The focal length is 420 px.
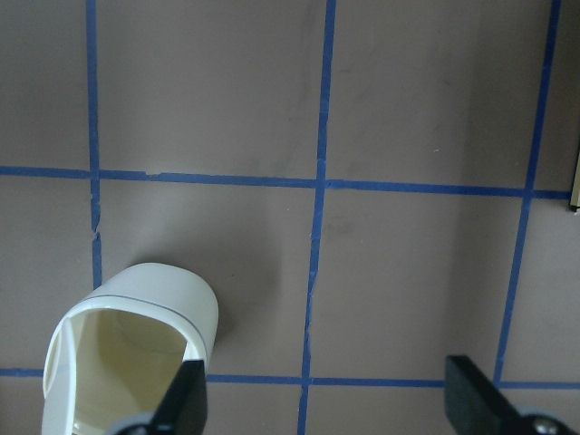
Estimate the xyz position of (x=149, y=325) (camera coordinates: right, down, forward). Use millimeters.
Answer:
(-168, 128, 482)

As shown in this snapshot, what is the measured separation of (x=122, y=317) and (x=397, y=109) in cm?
38.6

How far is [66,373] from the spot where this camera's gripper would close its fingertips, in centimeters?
27.9

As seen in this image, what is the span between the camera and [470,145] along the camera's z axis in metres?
0.459

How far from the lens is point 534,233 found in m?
0.482

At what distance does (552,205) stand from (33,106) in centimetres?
57.4

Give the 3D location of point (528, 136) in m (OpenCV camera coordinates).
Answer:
(0.257, -0.086, 0.460)

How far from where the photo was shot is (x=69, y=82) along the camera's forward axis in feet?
1.406

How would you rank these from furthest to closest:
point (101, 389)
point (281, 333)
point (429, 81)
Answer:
point (281, 333) > point (429, 81) > point (101, 389)

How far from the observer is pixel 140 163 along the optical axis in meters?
0.449

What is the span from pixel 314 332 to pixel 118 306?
0.238 meters

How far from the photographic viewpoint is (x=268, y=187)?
45.9cm

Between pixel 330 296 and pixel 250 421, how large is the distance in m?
0.187

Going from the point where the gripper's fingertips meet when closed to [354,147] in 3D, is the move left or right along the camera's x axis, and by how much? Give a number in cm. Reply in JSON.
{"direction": "right", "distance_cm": 5.4}

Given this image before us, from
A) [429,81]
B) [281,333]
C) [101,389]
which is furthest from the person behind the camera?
[281,333]

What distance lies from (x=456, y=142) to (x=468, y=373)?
1.220 ft

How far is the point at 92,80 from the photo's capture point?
0.429m

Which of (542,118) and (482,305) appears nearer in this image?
(542,118)

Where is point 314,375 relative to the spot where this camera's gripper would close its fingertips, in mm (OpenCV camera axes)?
(13, 134, 346)

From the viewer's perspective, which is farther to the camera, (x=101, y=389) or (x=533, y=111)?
(x=533, y=111)

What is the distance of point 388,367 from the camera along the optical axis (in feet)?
1.665

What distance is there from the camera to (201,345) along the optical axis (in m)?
0.354

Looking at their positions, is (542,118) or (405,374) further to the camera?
(405,374)

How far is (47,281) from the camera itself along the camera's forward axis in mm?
471

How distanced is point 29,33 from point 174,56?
14.5 cm

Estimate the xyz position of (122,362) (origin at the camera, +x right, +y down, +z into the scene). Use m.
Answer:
(-0.191, 0.163, 0.462)

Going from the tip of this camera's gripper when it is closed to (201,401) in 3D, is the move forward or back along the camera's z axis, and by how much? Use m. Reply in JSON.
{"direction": "back", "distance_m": 0.019}
